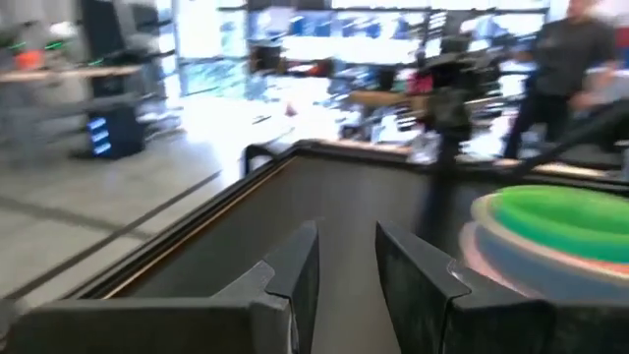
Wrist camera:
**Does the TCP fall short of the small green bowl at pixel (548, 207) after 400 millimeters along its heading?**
No.

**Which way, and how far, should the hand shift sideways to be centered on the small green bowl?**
Right by 214 millimeters.

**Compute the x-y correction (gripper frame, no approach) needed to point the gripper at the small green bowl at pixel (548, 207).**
Right by 214 millimeters, then down by 74 millimeters.

